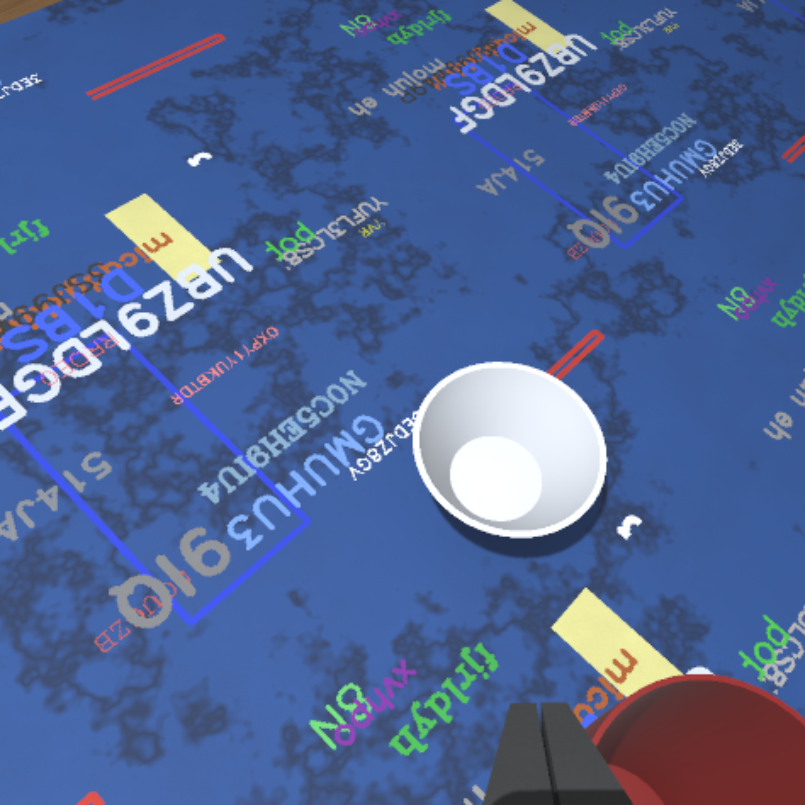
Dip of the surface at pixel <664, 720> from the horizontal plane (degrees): 86
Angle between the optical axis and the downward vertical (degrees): 31
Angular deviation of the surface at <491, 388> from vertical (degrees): 28
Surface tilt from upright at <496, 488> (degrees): 90
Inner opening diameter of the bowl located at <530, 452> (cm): 9
